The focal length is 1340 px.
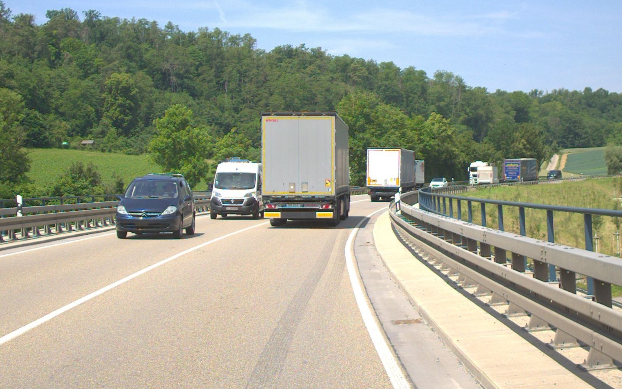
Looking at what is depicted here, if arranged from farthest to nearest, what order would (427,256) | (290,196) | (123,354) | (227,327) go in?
(290,196)
(427,256)
(227,327)
(123,354)

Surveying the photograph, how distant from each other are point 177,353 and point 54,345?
1.25m

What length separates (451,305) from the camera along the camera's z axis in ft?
50.6

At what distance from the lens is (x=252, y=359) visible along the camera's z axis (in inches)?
450

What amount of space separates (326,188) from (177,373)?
34.5m

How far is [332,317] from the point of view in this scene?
595 inches

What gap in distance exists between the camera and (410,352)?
39.0ft

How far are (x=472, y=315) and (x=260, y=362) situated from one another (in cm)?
364

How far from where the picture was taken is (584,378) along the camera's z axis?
31.4ft

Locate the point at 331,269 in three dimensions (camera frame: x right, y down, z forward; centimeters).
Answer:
(35, 128, 2312)

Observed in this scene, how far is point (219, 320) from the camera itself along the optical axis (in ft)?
48.2

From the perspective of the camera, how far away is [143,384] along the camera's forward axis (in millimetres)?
9888

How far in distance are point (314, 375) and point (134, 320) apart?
4.52 metres

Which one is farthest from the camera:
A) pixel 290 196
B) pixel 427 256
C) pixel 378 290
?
pixel 290 196

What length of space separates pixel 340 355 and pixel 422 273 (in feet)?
29.4

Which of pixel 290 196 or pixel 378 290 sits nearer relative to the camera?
pixel 378 290

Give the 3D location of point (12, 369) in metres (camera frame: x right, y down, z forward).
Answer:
(-2.37, 1.38, 10.62)

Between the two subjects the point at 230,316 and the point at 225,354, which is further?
the point at 230,316

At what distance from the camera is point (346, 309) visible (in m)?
16.0

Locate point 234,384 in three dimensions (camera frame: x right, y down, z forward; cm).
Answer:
(-57, 140, 994)

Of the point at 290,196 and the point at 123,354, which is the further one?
the point at 290,196

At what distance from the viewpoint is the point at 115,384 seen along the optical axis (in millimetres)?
10026

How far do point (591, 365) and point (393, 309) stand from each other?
6204 mm
